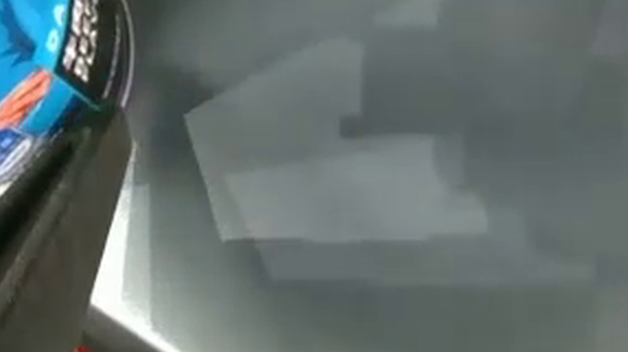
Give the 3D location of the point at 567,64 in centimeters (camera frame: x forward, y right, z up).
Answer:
(16.2, 5.9, 2.5)

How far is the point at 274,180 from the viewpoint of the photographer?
153mm

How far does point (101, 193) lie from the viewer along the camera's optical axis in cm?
11.5

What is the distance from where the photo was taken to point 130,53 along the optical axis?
15.0 cm

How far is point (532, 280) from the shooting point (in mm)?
156

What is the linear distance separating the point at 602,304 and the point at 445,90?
0.06 m

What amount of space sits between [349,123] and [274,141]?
17mm

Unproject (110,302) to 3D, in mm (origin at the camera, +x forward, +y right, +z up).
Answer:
(147, -40, -26)

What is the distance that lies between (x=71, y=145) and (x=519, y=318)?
0.324 ft

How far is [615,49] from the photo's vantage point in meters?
0.16

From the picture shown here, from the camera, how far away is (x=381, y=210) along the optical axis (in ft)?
0.51

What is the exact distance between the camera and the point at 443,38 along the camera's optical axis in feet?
0.53

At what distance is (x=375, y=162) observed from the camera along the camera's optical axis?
0.15m

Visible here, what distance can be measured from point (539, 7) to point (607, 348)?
78mm

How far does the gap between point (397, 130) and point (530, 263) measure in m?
0.04

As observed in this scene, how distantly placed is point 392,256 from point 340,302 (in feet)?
0.05

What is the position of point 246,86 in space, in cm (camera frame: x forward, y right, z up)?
(15.5, -1.4, 1.9)

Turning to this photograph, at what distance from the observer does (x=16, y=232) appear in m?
0.10
